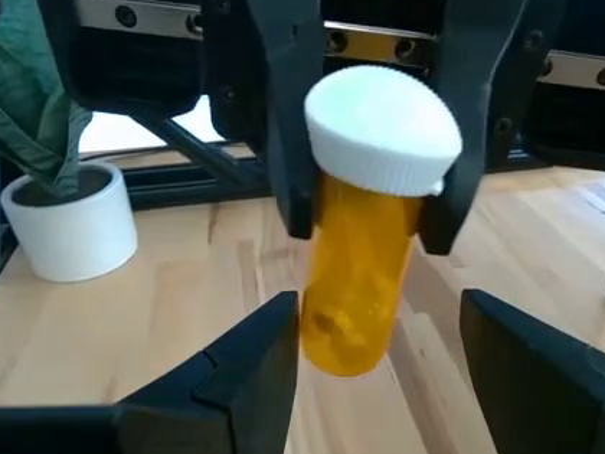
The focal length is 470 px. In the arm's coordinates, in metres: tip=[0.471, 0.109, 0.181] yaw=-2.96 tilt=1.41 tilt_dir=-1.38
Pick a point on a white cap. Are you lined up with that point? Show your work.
White cap: at (386, 127)
Spot straight below the gripper: (389, 307)
Offset right in the image: about -0.002 m
Offset up in the image: about -0.004 m
Image right, in the arm's axes = (cos(yaw), sin(yaw)) = (cos(-2.96), sin(-2.96)) = (-0.984, -0.181)
Image up, in the arm's axes = (-sin(yaw), cos(yaw)) = (0.181, -0.984)
Move = offset right * image right + offset up * image up = -0.002 * (-0.984, -0.181) + (-0.004) * (0.181, -0.984) = (0.001, 0.004) m
Target = tip + move = (0.471, 0.109) + (0.001, 0.004) = (0.472, 0.113) m
Distance to move = sqrt(0.001^2 + 0.004^2) = 0.004 m
Lined up (within 0.02 m)? 0.004 < 0.02, so yes
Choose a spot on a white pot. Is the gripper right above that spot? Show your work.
White pot: at (68, 215)
Spot straight below the gripper: (389, 307)
Offset right in the image: about -0.242 m
Offset up in the image: about 0.252 m
Image right, in the arm's axes = (cos(yaw), sin(yaw)) = (cos(-2.96), sin(-2.96)) = (-0.984, -0.181)
Image up, in the arm's axes = (-sin(yaw), cos(yaw)) = (0.181, -0.984)
Move = offset right * image right + offset up * image up = -0.242 * (-0.984, -0.181) + 0.252 * (0.181, -0.984) = (0.284, -0.204) m
Target = tip + move = (0.471, 0.109) + (0.284, -0.204) = (0.755, -0.095) m
Distance to move = sqrt(0.284^2 + (-0.204)^2) = 0.350 m
Lined up (within 0.02 m)? 0.350 >= 0.02, so no
